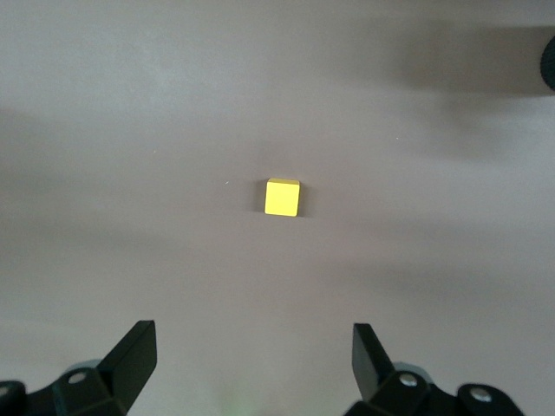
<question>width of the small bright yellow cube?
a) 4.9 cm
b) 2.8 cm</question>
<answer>a) 4.9 cm</answer>
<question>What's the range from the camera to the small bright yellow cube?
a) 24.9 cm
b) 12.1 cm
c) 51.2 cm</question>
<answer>c) 51.2 cm</answer>
